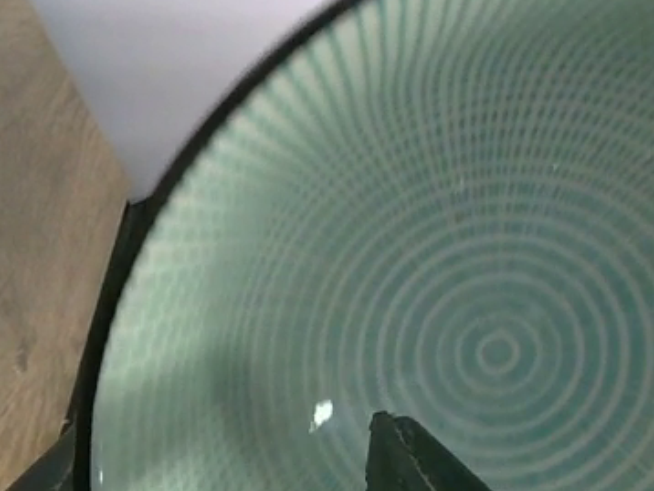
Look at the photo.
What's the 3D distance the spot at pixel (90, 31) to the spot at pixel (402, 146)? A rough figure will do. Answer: 61 cm.
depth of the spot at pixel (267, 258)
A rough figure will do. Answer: 10 cm.
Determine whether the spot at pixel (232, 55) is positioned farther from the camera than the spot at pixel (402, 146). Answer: Yes.
